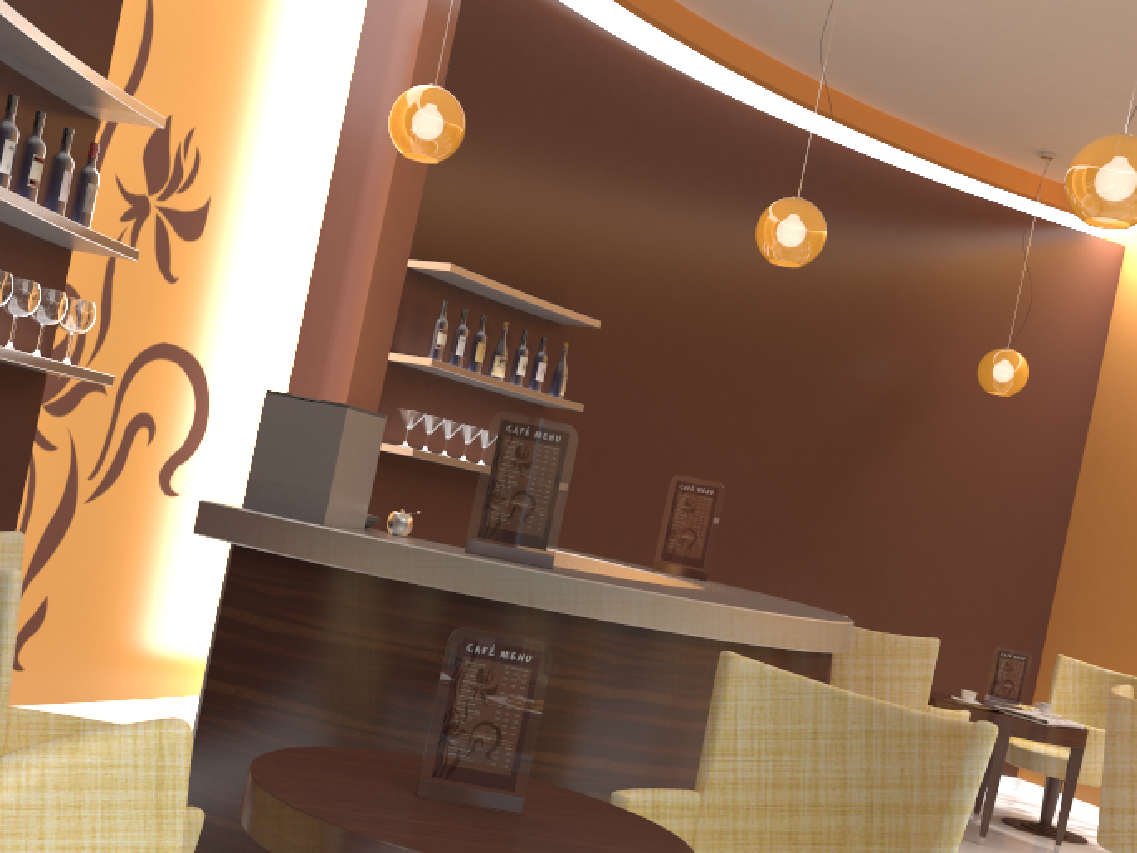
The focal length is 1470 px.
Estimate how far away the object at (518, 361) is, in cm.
746.9
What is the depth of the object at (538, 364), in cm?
758.8
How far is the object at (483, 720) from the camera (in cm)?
284.1
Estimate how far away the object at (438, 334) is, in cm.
694.0
